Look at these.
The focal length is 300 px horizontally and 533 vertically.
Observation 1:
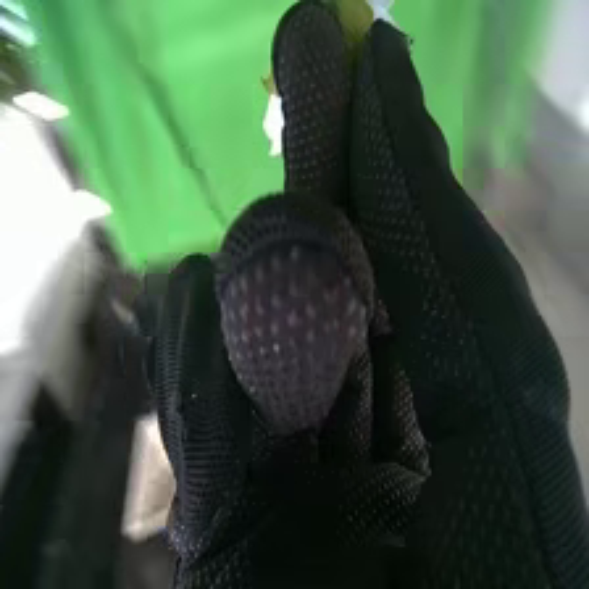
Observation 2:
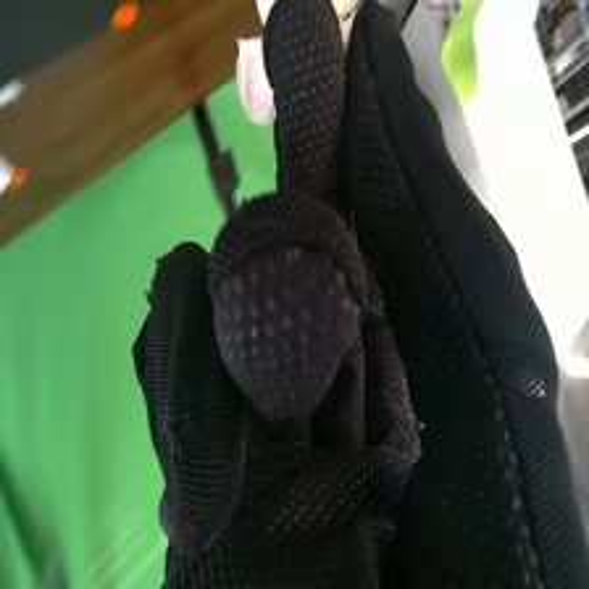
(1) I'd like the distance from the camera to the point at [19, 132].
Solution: 0.25 meters
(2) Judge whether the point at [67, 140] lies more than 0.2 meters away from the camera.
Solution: Yes
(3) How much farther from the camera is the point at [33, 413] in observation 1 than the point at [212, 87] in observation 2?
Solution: 2.04 meters
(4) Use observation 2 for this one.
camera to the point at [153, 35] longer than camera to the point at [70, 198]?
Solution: No
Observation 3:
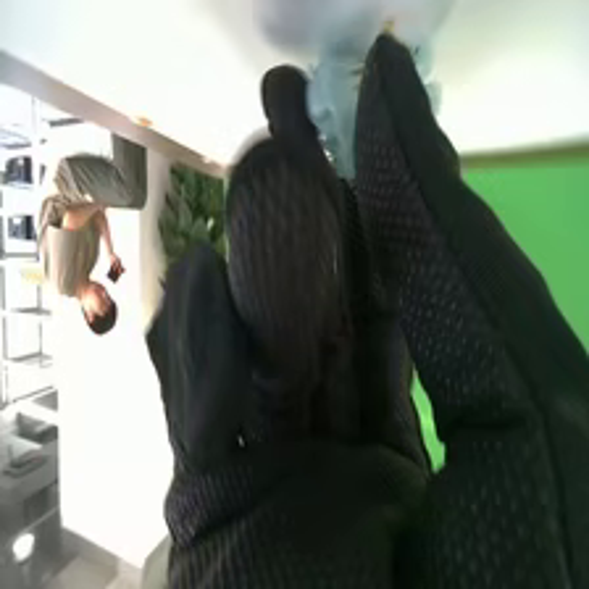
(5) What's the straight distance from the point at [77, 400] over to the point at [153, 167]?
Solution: 1.52 meters
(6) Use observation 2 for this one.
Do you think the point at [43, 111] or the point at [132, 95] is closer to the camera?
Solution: The point at [43, 111]
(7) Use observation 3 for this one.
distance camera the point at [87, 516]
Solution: 2.91 meters
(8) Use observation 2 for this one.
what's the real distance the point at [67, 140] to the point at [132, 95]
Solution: 0.06 meters
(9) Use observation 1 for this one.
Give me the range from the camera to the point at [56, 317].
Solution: 2.77 meters
